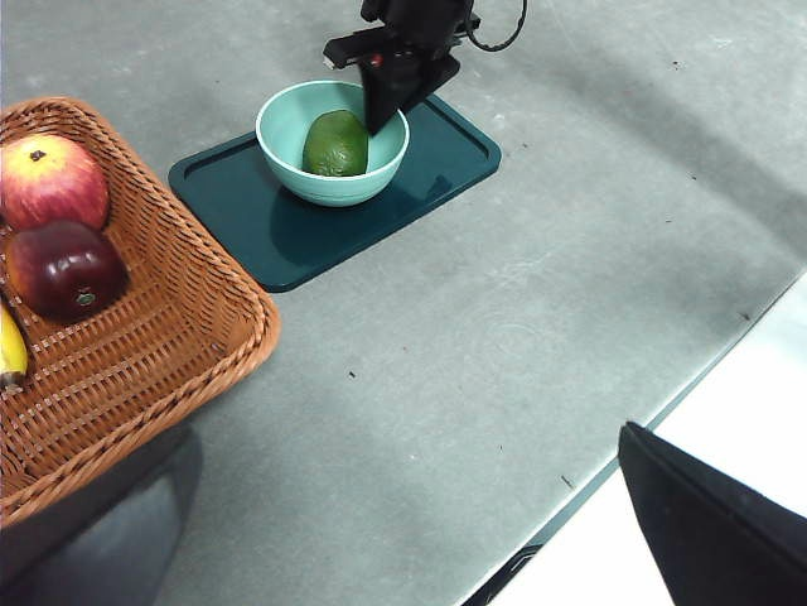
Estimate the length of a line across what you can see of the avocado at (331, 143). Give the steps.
Real size ≈ 5.1 cm
Edge pixels: (305, 143), (367, 143)
Size in the image = 367 - 305 = 62 px
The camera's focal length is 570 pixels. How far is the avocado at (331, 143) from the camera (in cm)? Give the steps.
Depth = focal length * real size / size in the image = 570 * 5.1 / 62 = 46.9 cm
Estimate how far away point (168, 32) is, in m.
0.604
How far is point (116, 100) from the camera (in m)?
0.535
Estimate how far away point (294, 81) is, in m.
0.579
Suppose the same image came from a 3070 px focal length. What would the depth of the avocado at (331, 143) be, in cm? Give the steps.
Depth = focal length * real size / size in the image = 3070 * 5.1 / 62 = 252.5 cm
